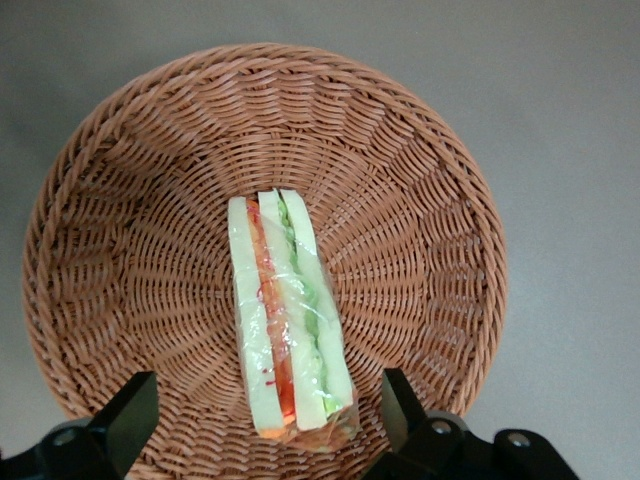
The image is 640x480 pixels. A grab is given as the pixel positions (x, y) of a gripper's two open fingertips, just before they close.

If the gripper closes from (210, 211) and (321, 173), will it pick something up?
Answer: No

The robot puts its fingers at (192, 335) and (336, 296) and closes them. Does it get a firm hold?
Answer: No

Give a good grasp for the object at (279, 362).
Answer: [[211, 366], [376, 330]]

